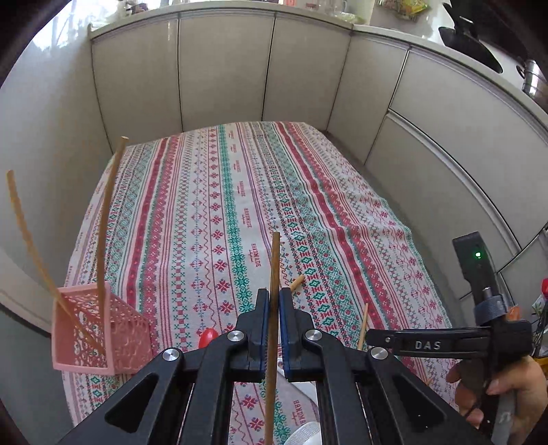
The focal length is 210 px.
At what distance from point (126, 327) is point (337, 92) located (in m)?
1.264

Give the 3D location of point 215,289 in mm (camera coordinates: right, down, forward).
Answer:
(-74, 61, 249)

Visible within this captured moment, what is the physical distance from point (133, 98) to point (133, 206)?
0.751 m

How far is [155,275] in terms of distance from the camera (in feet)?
0.800

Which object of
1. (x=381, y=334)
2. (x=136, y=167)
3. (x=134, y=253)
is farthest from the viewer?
(x=136, y=167)

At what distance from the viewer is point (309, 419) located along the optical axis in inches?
6.70

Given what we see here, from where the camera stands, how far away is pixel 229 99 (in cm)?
81.3

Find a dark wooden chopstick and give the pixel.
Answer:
(274, 267)

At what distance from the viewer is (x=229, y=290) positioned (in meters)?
0.252

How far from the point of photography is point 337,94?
2.997 feet

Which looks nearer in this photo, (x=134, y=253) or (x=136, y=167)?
(x=134, y=253)

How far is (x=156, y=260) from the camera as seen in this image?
0.859ft

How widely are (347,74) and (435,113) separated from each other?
0.552 meters

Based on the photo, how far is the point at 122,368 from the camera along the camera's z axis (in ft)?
0.366

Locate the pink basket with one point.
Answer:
[99, 329]

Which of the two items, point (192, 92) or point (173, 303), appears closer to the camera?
point (173, 303)

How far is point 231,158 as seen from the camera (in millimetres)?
419

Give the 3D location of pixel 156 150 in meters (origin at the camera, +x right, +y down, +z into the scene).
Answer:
(-0.286, -0.215, 0.415)

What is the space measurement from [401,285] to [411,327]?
0.070 meters
